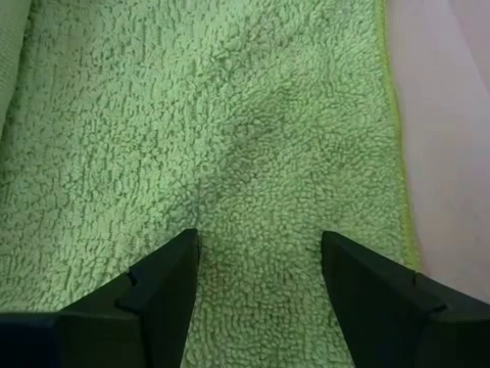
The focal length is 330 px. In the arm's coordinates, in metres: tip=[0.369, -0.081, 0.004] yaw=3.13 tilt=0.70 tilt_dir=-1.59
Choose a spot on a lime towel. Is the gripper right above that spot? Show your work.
Lime towel: pixel (257, 204)
Going straight down, the gripper lands at: (260, 245)
Error right in the picture: about 0.000 m
Error up in the picture: about 0.013 m
Picture right, in the arm's axes = (cos(yaw), sin(yaw)) = (cos(3.13), sin(3.13)) = (-1.000, 0.012)
Picture up, in the arm's axes = (-sin(yaw), cos(yaw)) = (-0.012, -1.000)
Move = error right * picture right + error up * picture up = 0.000 * (-1.000, 0.012) + 0.013 * (-0.012, -1.000) = (0.000, -0.013) m
New position = tip + move = (0.369, -0.081) + (0.000, -0.013) = (0.369, -0.094) m
Distance to move = sqrt(0.000^2 + (-0.013)^2) = 0.013 m
Lined up (within 0.02 m)? 0.013 < 0.02, so yes
